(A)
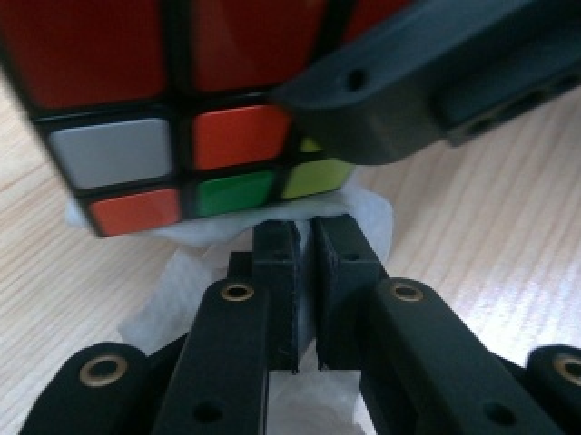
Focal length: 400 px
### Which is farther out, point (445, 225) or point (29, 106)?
Point (445, 225)

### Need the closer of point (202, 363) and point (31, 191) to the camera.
Point (202, 363)

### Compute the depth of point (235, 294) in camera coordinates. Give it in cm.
6.4 cm

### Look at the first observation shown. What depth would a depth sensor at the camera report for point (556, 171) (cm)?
14.9 cm

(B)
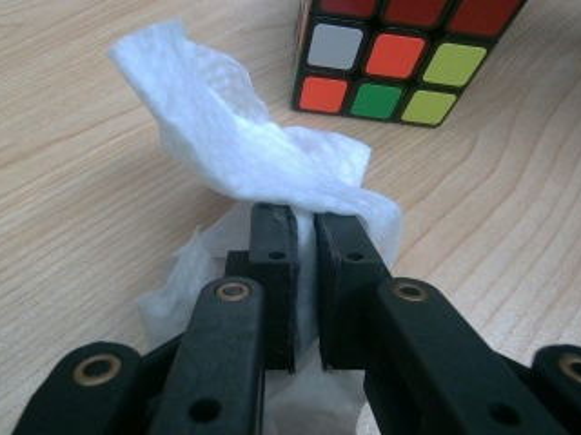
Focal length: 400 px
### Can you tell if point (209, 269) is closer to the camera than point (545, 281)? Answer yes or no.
Yes

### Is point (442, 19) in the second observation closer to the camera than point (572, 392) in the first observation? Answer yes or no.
No

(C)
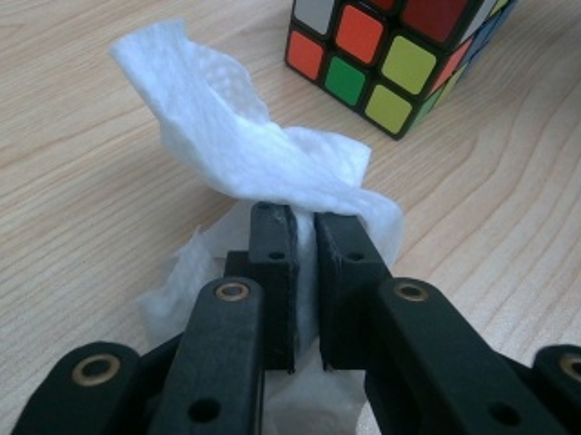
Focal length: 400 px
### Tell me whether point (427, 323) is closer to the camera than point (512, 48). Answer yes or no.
Yes

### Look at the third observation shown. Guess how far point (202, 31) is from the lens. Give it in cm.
16.0 cm

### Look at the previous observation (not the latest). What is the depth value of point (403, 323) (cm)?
6.2 cm

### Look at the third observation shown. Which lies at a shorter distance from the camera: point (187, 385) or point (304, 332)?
Point (187, 385)

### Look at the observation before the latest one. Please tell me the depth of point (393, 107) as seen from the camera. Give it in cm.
14.0 cm

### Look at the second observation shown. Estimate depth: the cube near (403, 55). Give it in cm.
12.2 cm

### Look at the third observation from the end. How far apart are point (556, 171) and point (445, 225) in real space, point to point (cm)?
5.1 cm

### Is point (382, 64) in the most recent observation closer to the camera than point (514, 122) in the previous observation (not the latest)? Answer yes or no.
Yes

